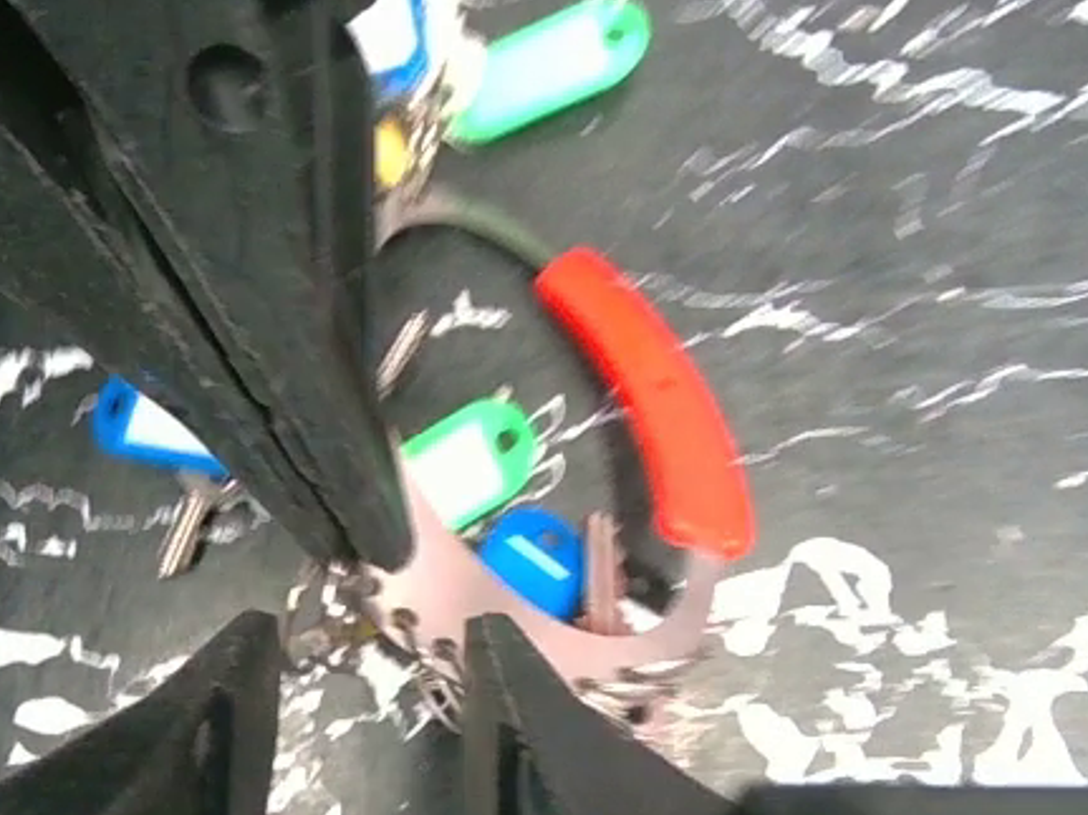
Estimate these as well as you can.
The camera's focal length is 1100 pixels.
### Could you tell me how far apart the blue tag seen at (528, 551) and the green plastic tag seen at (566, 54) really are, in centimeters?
About 11.4cm.

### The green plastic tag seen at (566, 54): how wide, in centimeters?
About 2.0cm.

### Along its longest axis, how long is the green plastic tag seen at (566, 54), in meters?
About 0.045m.

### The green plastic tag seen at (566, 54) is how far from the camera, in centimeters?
About 24.7cm.

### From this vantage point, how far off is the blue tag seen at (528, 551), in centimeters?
About 22.6cm.

